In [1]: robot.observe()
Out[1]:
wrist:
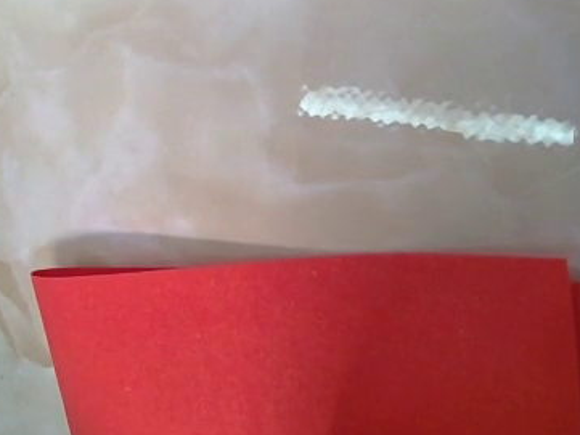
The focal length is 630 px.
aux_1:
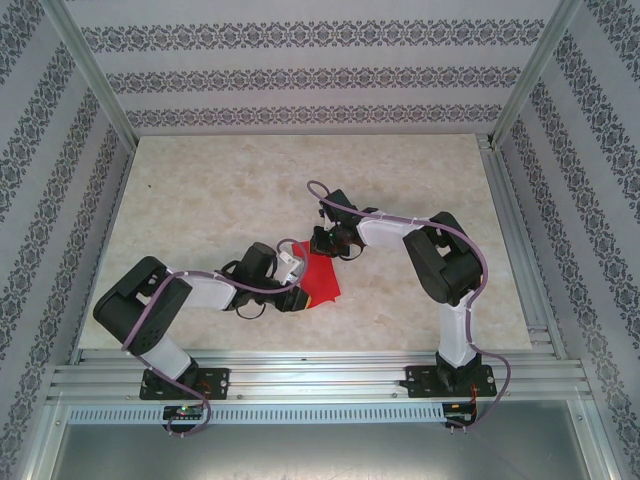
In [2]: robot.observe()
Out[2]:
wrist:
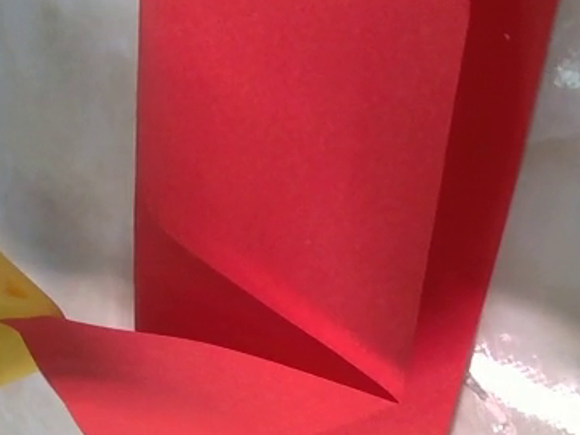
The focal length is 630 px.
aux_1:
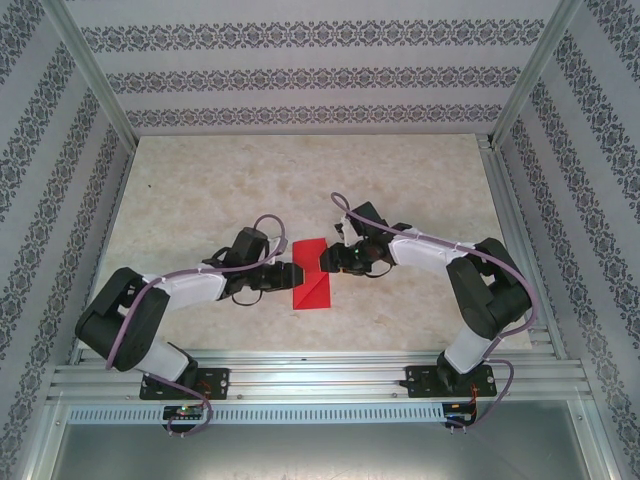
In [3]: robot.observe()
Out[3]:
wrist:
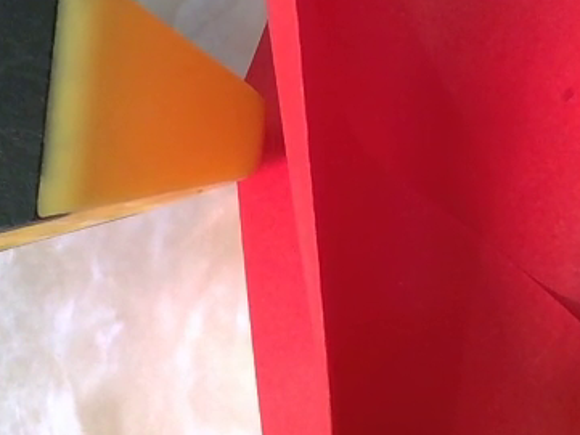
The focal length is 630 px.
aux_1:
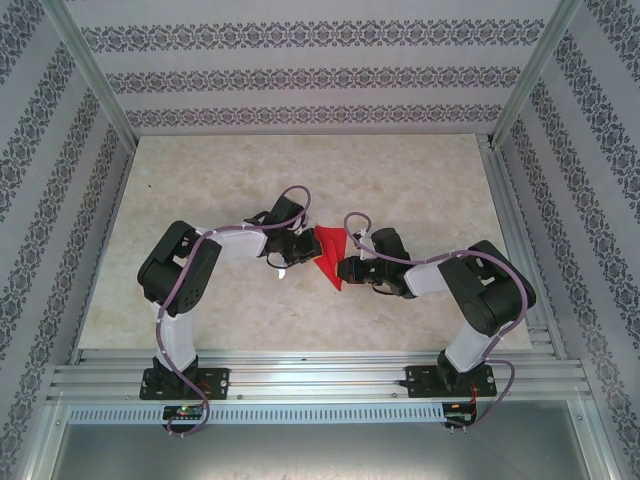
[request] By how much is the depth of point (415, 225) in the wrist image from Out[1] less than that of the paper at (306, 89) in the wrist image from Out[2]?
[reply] 5.1 cm
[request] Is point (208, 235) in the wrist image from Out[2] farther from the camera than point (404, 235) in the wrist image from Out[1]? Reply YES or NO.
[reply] YES
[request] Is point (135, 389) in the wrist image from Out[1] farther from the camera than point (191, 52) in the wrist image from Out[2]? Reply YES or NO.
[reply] NO
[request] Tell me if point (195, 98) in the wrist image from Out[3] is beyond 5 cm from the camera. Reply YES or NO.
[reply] YES
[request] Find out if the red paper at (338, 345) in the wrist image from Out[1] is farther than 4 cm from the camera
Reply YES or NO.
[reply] YES
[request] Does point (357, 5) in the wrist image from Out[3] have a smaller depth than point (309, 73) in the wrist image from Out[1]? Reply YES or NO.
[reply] NO
